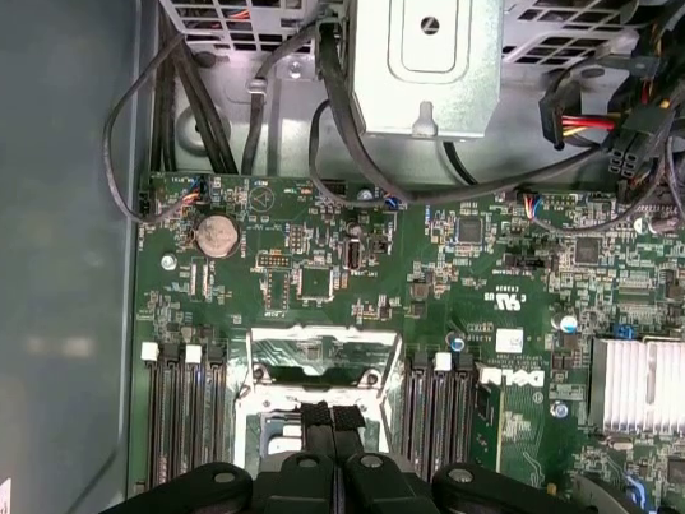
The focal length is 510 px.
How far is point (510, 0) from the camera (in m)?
0.179
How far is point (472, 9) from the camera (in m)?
0.164
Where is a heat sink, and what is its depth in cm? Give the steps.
Position in the image: (643, 385)
Endpoints: (642, 432), (646, 342)
Size in pixels = √((646 - 642)² + (432 - 342)²) = 90 px
True size ≈ 4.3 cm
Distance = focal length × true size / size in pixels = 510 × 4.3 / 90 = 24.4 cm
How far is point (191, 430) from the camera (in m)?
0.245
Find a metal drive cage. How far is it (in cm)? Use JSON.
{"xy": [433, 27], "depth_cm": 16.5}
